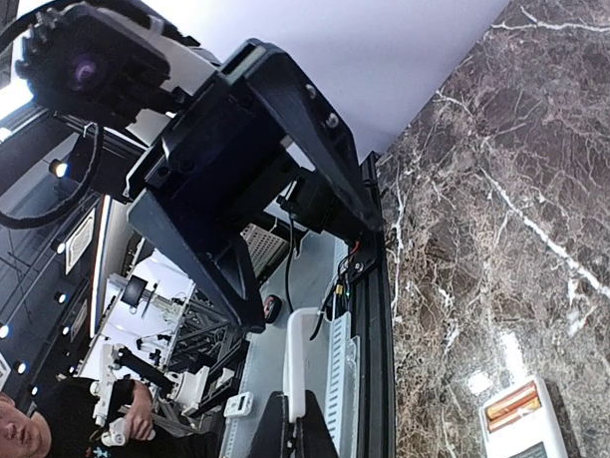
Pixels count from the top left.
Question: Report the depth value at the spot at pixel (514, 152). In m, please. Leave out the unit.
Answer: 0.316

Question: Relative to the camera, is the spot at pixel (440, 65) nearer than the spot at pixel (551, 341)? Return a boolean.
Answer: false

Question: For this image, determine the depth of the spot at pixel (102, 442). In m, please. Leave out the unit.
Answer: 0.707

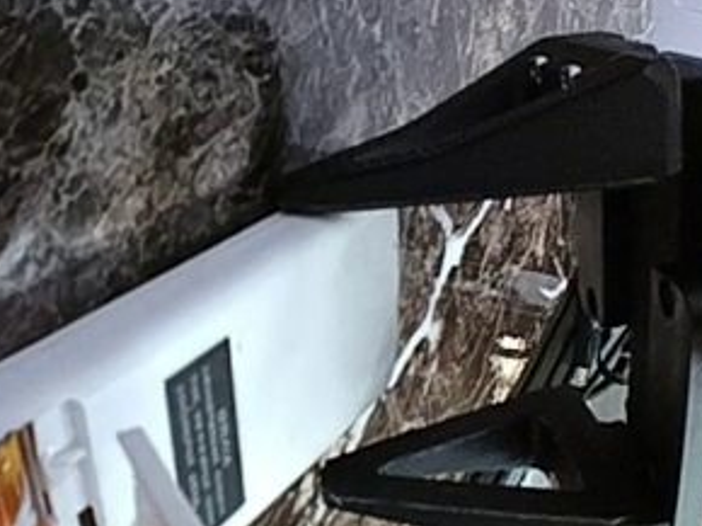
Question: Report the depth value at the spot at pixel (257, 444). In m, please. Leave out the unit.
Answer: 0.151

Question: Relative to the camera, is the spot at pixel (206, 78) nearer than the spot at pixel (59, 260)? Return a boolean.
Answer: false

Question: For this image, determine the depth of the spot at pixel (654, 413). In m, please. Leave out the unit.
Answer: 0.176

